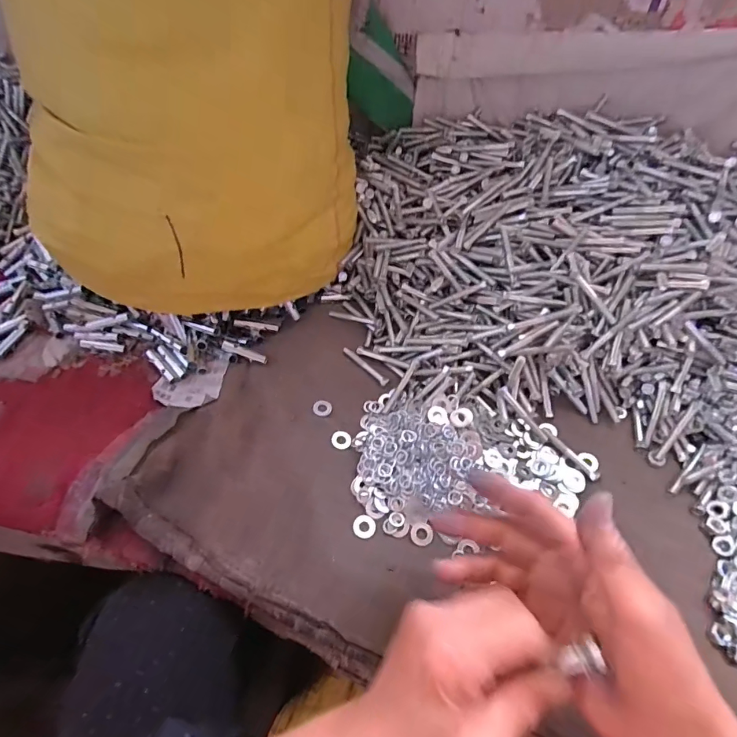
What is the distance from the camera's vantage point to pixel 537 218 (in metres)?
0.43

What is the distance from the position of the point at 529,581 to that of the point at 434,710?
98mm

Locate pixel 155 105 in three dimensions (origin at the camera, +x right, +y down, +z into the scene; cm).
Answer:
(-16.6, -20.6, 34.4)

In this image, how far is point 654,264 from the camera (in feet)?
1.26

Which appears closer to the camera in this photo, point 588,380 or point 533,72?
point 588,380

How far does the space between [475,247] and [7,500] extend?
46.7 cm

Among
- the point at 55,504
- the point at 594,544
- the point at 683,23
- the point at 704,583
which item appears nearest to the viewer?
the point at 594,544

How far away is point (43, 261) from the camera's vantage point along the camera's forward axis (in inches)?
19.90

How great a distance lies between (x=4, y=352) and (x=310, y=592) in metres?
0.40

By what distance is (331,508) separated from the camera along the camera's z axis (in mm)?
345

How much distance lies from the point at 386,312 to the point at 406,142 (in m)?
0.21

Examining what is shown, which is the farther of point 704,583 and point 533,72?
point 533,72

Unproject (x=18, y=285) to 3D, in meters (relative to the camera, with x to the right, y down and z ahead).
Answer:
(-0.387, -0.092, 0.486)

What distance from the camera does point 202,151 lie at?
0.36m

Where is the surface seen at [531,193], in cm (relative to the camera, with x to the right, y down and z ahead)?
(16.4, -17.5, 44.0)

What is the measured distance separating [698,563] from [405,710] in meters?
0.25

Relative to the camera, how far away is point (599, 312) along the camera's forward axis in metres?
0.38

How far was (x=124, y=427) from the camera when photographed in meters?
0.38

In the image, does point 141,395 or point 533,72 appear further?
point 533,72

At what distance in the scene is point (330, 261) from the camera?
44.9 cm

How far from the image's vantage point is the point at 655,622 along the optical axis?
197 millimetres

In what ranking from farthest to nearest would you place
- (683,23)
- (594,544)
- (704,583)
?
(683,23)
(704,583)
(594,544)

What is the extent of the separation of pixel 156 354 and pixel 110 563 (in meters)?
0.19
